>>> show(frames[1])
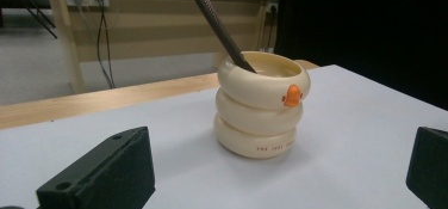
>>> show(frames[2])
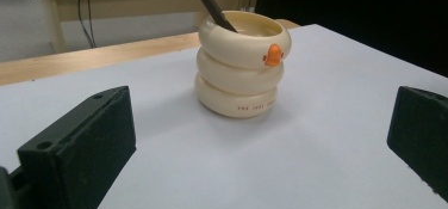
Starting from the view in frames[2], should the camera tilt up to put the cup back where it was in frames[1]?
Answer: yes
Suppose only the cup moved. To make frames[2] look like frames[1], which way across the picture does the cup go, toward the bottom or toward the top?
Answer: toward the bottom
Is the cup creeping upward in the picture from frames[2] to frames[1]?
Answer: no
